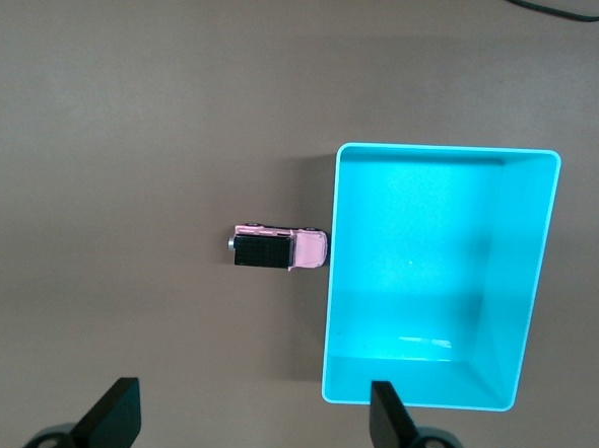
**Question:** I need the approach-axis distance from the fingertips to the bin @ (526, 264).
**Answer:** Along where the gripper points, the separation between its tips and the bin is 27.8 centimetres.

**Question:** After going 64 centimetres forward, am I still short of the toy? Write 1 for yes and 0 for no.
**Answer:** 0

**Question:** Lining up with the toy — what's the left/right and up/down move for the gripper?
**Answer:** The sideways and vertical offset from the gripper's axis to the toy is 0.2 centimetres right and 1.7 centimetres up.

